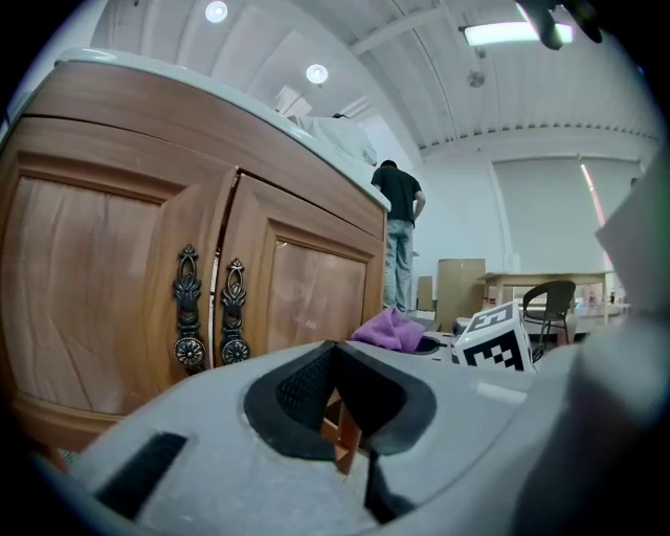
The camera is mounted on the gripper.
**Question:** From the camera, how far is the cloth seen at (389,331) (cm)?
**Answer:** The estimated depth of the cloth seen at (389,331) from the camera is 20.9 centimetres.

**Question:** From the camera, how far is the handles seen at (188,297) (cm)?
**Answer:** The estimated depth of the handles seen at (188,297) from the camera is 9.1 centimetres.

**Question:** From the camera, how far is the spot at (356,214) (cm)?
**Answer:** The estimated depth of the spot at (356,214) from the camera is 25.8 centimetres.

